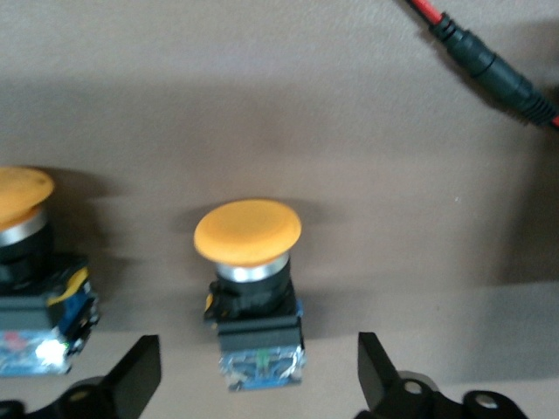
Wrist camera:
Tell me the up/down offset of the orange-yellow-capped button located at [247, 233] relative to the end effector's line of sight in the wrist image. Use centimetres.
Answer: You need 5.9 cm up.
depth of the orange-yellow-capped button located at [247, 233]
Use centimetres.
Answer: Approximately 12.0 cm.
Which direction and how far sideways to align the fingertips with the orange-yellow-capped button located at [247, 233], in centimetres?
Answer: Just about 0.2 cm to the left.
